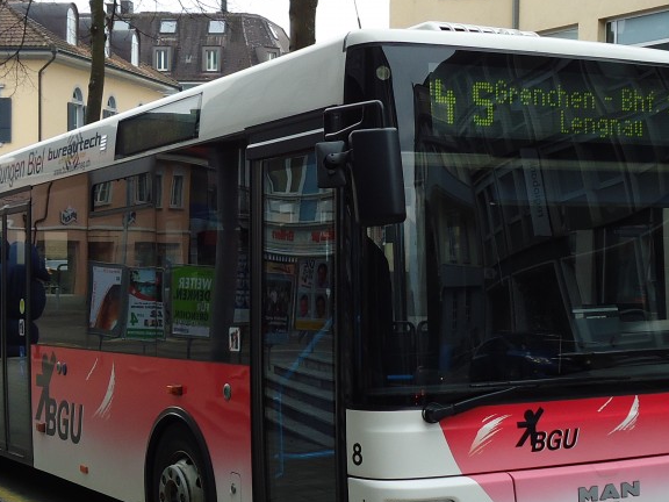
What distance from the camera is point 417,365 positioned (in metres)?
5.85

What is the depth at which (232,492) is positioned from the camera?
704cm

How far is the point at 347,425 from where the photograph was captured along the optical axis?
5949 millimetres

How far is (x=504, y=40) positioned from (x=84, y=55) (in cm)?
5445

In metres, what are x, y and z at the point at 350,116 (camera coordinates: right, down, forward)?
(0.07, -0.63, 5.98)

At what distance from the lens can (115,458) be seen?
28.6 feet

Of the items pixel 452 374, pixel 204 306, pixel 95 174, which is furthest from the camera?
pixel 95 174

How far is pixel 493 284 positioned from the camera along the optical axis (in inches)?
236

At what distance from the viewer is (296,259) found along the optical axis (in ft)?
21.2

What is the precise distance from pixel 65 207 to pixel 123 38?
207 feet

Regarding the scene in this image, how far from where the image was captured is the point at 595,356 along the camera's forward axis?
6.33 m

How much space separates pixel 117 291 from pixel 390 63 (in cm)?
345

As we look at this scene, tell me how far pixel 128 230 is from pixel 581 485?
12.3 feet

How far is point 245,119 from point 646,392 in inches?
102

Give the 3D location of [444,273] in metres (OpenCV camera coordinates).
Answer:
(0.51, 0.10, 5.89)

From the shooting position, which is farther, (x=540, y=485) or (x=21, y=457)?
(x=21, y=457)

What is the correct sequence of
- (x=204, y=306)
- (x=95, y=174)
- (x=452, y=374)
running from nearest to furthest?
(x=452, y=374)
(x=204, y=306)
(x=95, y=174)

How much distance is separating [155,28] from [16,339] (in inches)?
429

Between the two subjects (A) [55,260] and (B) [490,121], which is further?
(A) [55,260]

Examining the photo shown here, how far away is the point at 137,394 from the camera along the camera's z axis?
8.34 m

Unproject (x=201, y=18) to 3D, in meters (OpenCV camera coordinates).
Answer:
(-1.99, -3.47, 19.05)

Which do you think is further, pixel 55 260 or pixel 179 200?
pixel 55 260

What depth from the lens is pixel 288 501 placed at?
6522 millimetres
